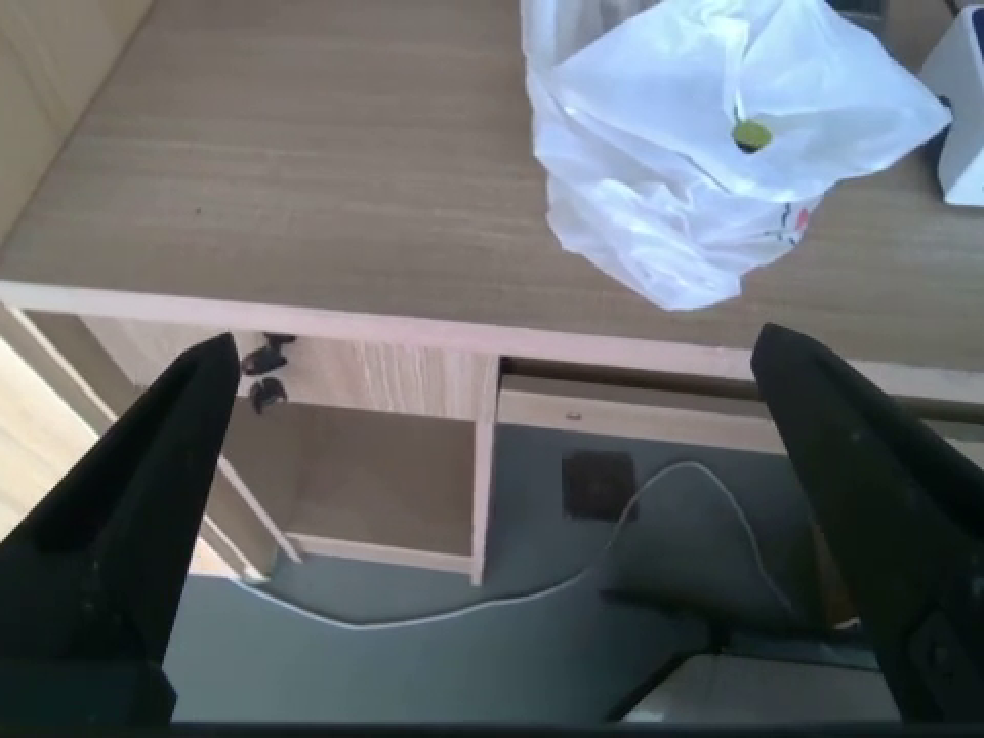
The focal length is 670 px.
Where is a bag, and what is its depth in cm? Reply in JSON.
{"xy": [683, 208], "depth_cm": 32.7}
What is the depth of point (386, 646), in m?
0.93
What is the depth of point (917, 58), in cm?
49.0
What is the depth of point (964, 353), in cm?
35.0
